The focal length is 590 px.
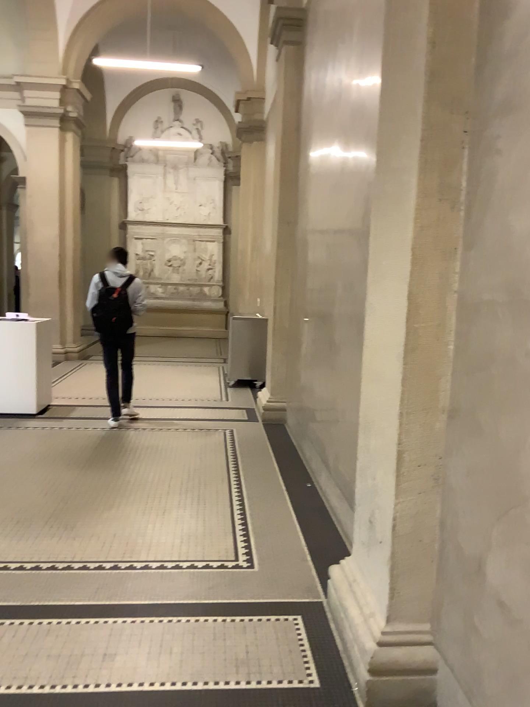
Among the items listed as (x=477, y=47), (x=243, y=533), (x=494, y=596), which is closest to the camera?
(x=494, y=596)

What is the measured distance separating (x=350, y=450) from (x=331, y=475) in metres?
0.73

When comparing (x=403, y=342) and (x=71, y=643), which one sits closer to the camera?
(x=403, y=342)

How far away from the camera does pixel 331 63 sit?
13.2 ft

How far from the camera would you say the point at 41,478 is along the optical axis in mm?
4297

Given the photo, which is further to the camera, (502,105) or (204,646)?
(204,646)

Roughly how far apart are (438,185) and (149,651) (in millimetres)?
2114

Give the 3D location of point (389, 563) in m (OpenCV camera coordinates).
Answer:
(0.45, 0.78, 2.16)

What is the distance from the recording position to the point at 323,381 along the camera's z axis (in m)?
4.43

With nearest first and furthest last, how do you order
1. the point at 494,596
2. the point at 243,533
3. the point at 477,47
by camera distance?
the point at 494,596, the point at 477,47, the point at 243,533

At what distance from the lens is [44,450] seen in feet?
16.0

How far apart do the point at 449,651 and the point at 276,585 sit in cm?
110

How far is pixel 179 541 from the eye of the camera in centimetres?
340

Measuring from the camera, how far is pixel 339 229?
12.6 feet

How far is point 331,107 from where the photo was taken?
401cm

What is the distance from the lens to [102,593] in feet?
9.16

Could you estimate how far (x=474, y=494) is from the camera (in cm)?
185

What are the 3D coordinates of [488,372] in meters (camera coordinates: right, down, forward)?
(0.67, 0.06, 1.78)

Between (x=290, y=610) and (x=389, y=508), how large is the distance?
0.91 metres

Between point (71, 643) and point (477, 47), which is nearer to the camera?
point (477, 47)

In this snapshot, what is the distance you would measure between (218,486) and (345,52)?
10.0 ft

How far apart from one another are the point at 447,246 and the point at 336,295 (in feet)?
6.16

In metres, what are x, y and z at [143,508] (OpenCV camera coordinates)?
(-0.80, 1.03, 3.86)
